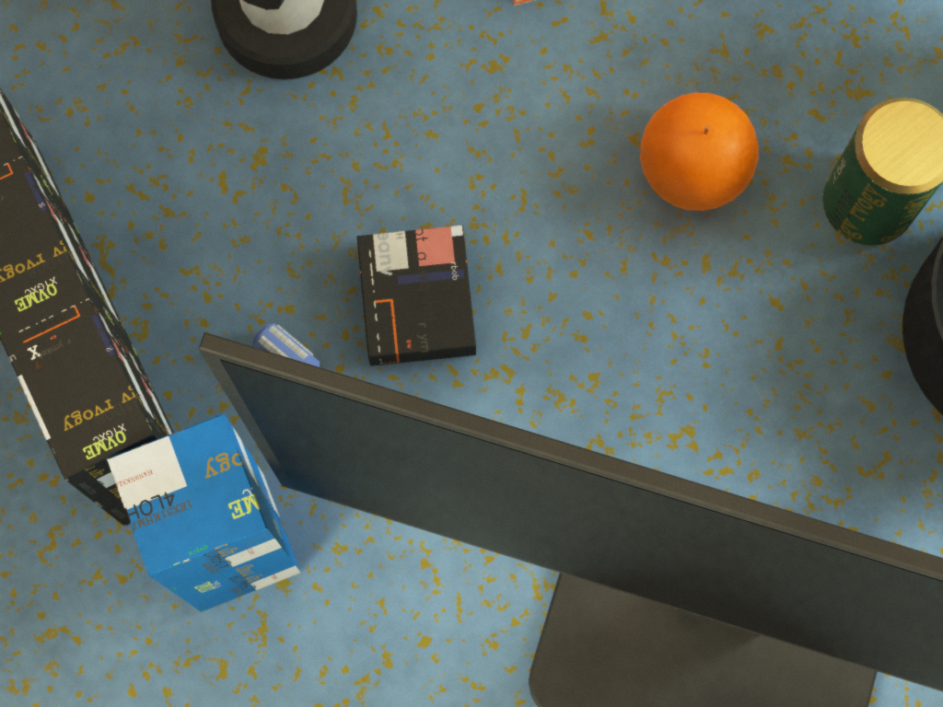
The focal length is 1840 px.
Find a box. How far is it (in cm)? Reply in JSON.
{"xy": [416, 295], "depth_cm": 126.3}
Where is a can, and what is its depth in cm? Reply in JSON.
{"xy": [886, 172], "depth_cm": 118.3}
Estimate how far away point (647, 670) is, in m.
1.219
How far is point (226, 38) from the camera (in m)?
1.302
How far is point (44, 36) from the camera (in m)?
1.337
